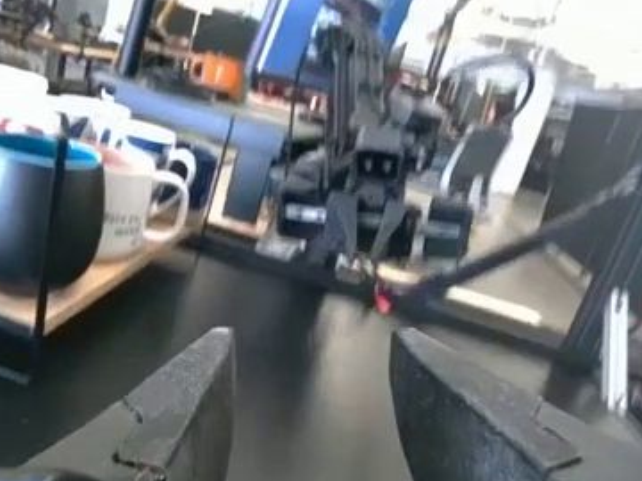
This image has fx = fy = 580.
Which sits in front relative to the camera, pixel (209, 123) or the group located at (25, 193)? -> the group located at (25, 193)
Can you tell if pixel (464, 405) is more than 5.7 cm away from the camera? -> yes
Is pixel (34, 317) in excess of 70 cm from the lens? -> no
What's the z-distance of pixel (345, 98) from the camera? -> 69.2 cm
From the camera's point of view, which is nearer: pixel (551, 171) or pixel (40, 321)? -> pixel (40, 321)
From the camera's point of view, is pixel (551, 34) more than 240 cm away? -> yes
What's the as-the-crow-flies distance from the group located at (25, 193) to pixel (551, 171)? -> 471.4 cm
